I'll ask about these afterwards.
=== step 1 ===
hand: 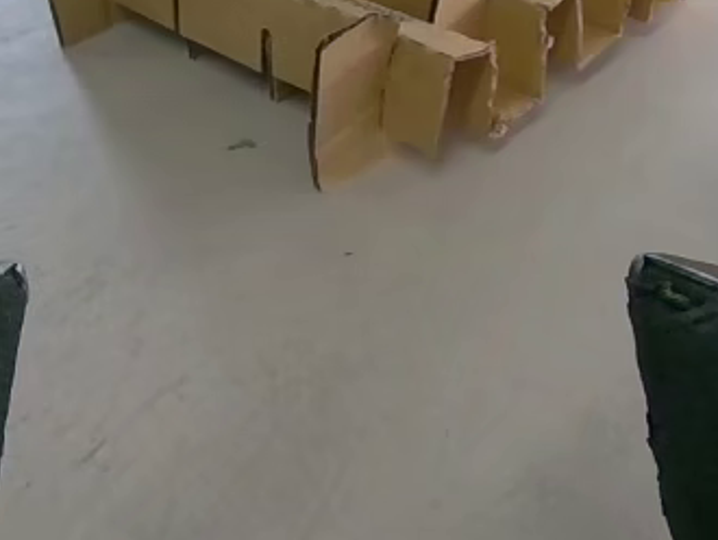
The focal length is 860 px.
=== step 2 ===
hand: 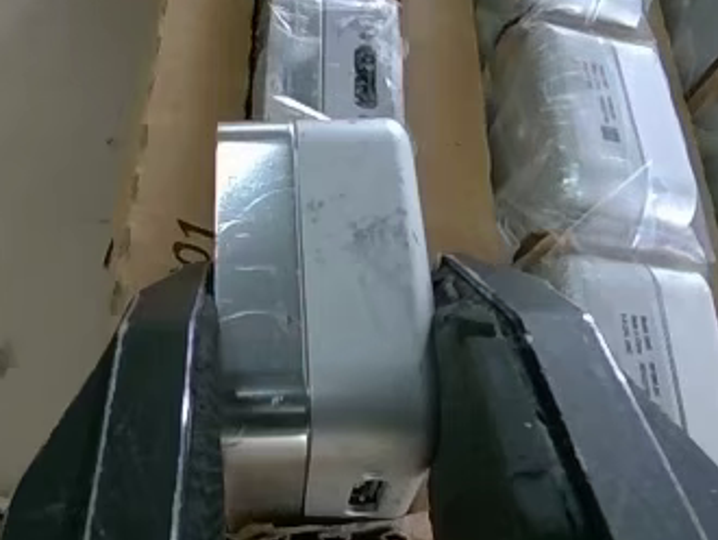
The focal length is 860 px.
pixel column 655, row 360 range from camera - 129 mm
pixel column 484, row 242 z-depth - 144 mm
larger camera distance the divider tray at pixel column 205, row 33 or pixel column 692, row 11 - Pixel column 692, row 11
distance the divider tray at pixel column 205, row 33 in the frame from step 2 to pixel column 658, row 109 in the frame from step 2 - 80 mm
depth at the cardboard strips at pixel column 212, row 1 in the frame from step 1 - 275 mm
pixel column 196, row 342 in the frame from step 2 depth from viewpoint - 78 mm
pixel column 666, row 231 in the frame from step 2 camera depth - 143 mm
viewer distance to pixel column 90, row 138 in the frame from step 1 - 260 mm
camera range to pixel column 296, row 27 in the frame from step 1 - 253 mm
